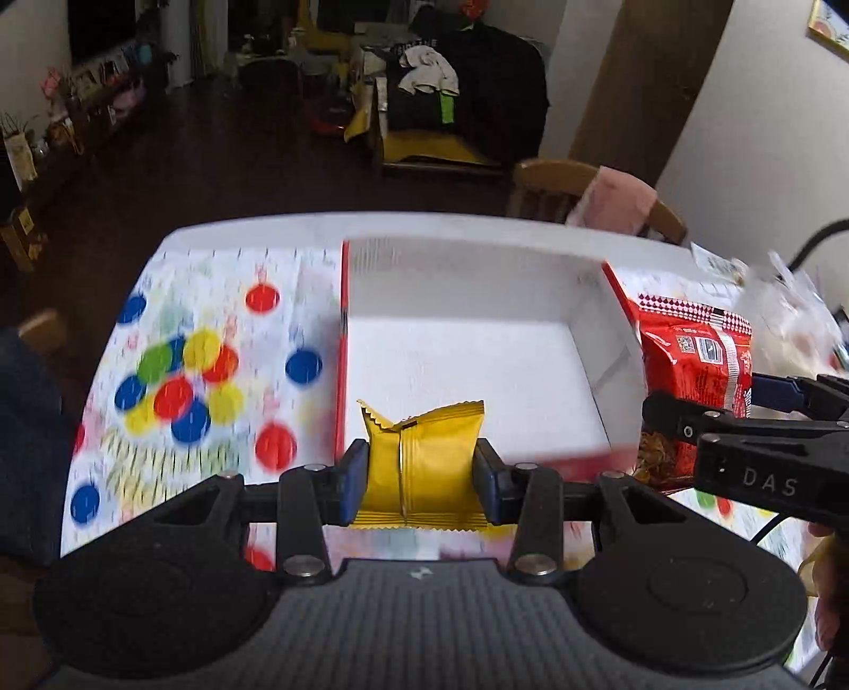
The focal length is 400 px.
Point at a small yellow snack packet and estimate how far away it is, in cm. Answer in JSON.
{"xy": [419, 458], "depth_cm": 14.4}
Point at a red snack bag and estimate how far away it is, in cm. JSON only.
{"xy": [696, 355], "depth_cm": 15.8}
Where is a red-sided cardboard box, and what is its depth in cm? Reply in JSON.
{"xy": [523, 331], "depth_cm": 45.9}
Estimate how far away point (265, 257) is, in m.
0.473
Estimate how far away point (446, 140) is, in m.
1.789
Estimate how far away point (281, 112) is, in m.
2.478
